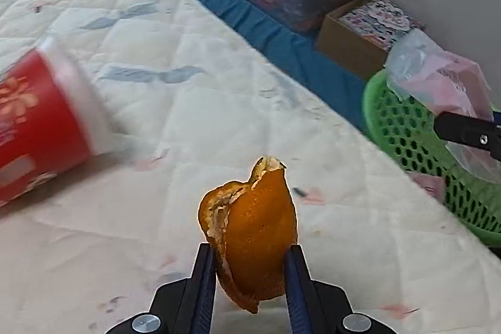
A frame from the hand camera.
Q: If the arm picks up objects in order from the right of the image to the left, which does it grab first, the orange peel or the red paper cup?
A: The orange peel.
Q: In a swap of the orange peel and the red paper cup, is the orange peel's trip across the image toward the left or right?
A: Left.
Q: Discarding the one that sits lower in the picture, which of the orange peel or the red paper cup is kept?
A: The red paper cup.
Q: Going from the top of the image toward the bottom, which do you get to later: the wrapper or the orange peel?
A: The orange peel.
